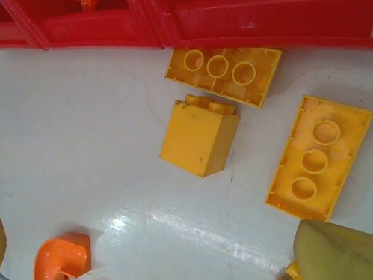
### How far to the left or right of where the gripper is pointing is the tray at (x=267, y=15)?
right by 2.2 inches

### How much approach distance remains between the fingertips and the tray at (x=267, y=15)?
3.0 inches

### How should the TCP move vertically in its camera image, up or down, to point straight at the tray at (x=267, y=15)?
up

